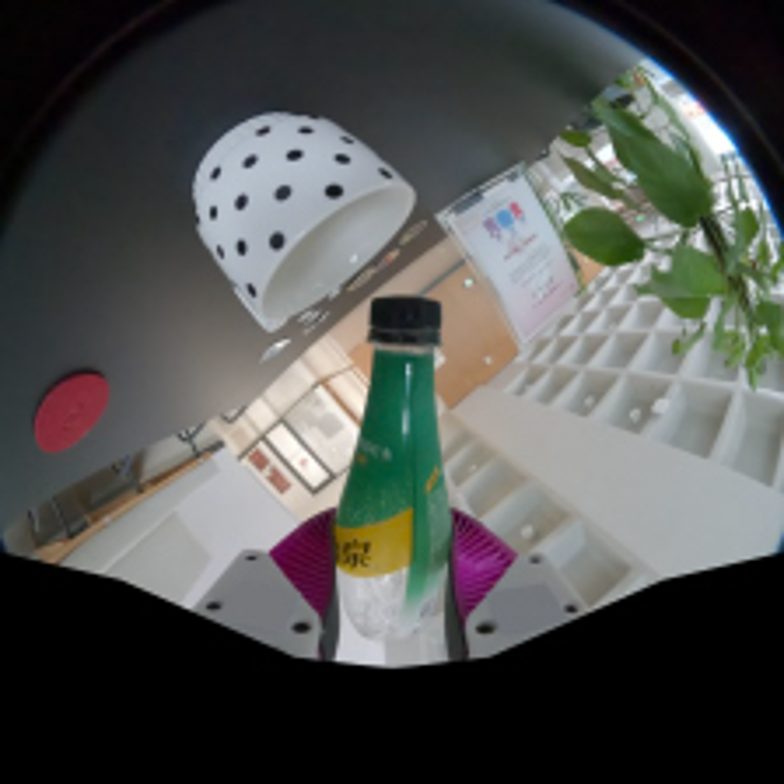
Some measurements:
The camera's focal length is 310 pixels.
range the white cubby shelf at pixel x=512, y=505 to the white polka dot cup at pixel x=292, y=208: 4.092 metres
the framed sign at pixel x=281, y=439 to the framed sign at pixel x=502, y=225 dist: 6.896 metres
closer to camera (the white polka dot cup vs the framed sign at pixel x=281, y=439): the white polka dot cup
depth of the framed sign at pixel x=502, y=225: 0.495 metres
